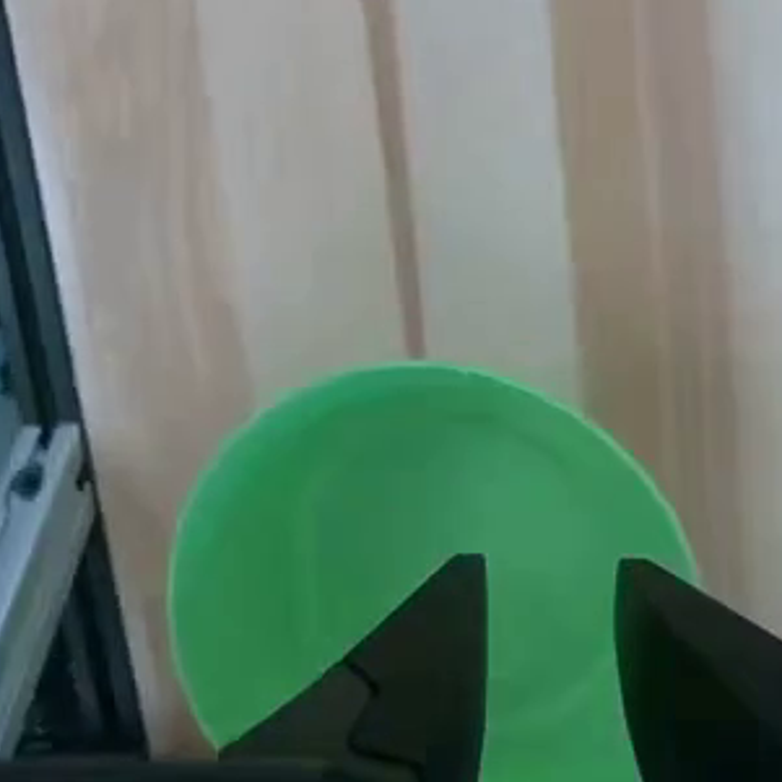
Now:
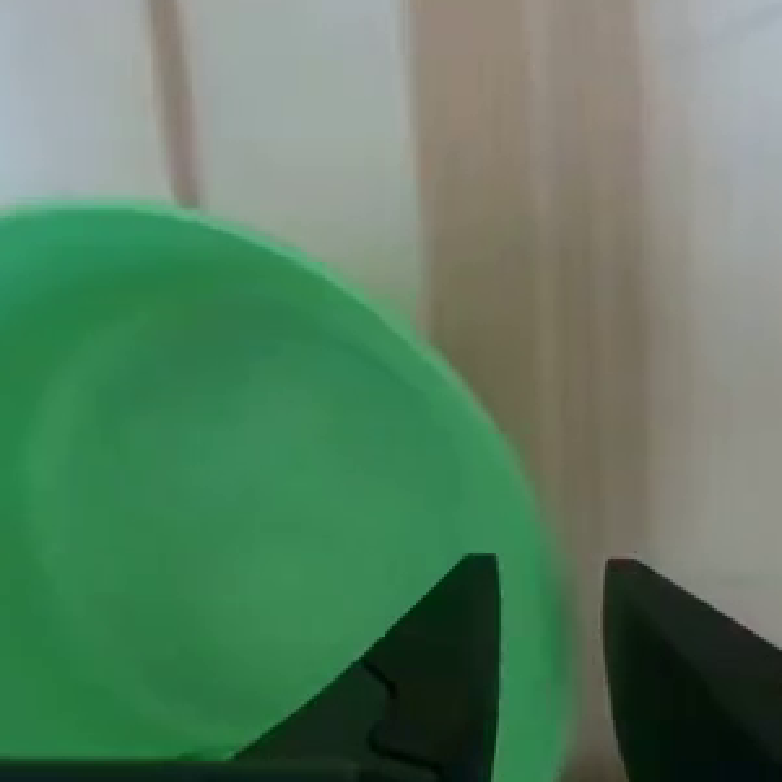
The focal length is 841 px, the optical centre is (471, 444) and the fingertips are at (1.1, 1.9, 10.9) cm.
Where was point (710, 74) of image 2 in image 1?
[774, 252]
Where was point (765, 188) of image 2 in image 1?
out of view
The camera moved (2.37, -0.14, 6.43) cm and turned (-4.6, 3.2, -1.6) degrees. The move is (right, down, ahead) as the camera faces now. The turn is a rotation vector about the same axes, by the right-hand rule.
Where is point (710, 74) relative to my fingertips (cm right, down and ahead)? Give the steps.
Same point in image 1: (774, 252)
Lens distortion: small
With the camera's turn undone = (774, 252) rotated by (4.6, -3.2, 1.6) degrees = (734, 192)
Shift in y = 192 - 74 = 118 px
Pixels from centre = 192 - 444 = -252 px
Depth = (focal length * move down - pixels from centre * move ahead) / shift = (841 * (-0.14) - (-252) * 6.43) / 118 = (-117.74 - (-1620.36)) / 118 = 1502.62 / 118 = 12.7 cm
Right of the camera = (x - centre x) * depth / focal length = (710 - 471) * 12.7 / 841 = 3.6 cm
Down from the camera = (y - centre y) * depth / focal length = (74 - 444) * 12.7 / 841 = -5.6 cm
Offset = (right, down, depth) - fingertips = (3.6, -5.6, 12.7) - (1.1, 1.9, 10.9) = (2.5, -7.5, 1.8) cm
Is that point where the fingertips would close? no
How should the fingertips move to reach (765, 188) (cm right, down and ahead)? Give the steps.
Same point in image 1: out of view, so can't triangulate
Depth ≈ 13.0 cm
Right of the camera = (x - centre x) * depth / focal length = (765 - 471) * 13.0 / 841 = 4.5 cm
Down from the camera = (y - centre y) * depth / focal length = (188 - 444) * 13.0 / 841 = -4.0 cm
Offset = (right, down, depth) - fingertips = (4.5, -4.0, 13.0) - (1.1, 1.9, 10.9) = (3.4, -5.9, 2.1) cm
Is that point where the fingertips would close? no
